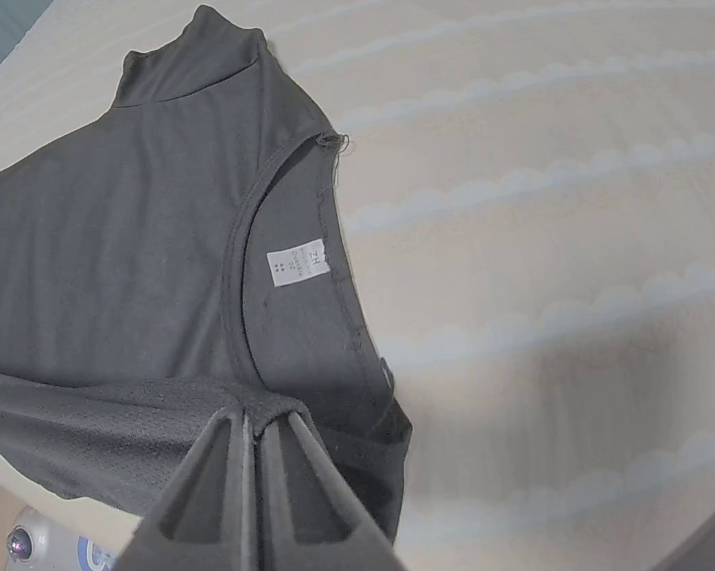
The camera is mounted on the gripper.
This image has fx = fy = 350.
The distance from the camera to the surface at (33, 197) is 26 cm.
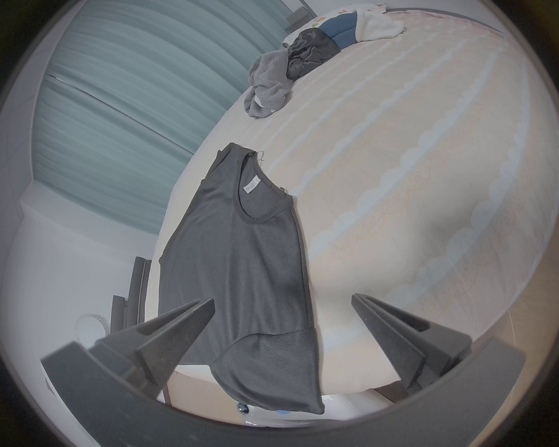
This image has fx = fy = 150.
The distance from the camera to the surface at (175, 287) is 34 cm.
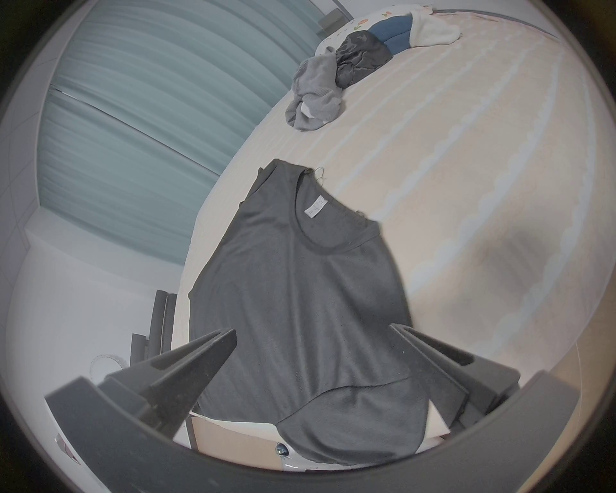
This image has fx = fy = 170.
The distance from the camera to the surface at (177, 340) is 58 cm.
